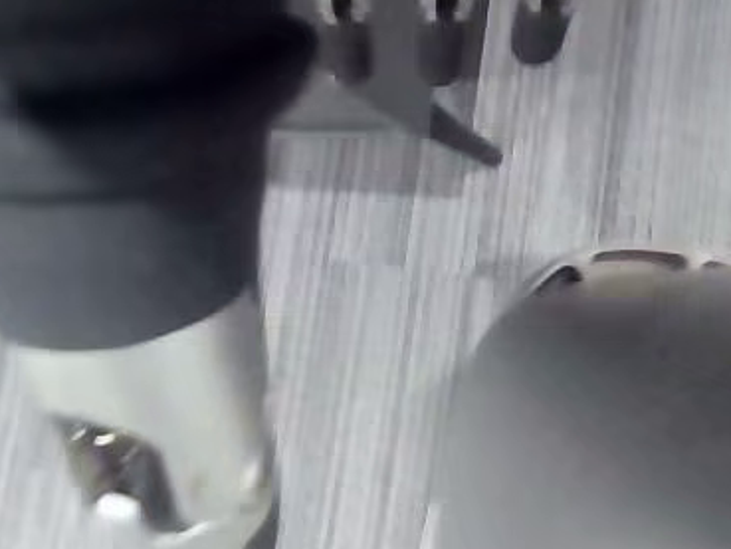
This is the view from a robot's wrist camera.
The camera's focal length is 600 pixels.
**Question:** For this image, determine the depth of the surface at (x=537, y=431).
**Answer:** It's roughly 13.6 centimeters from the lens.

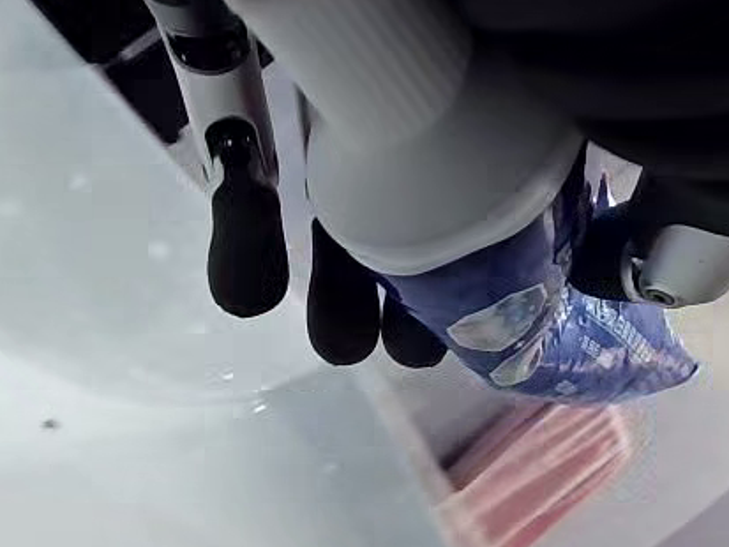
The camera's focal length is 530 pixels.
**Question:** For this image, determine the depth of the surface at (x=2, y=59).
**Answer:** It's roughly 24.2 centimeters from the lens.

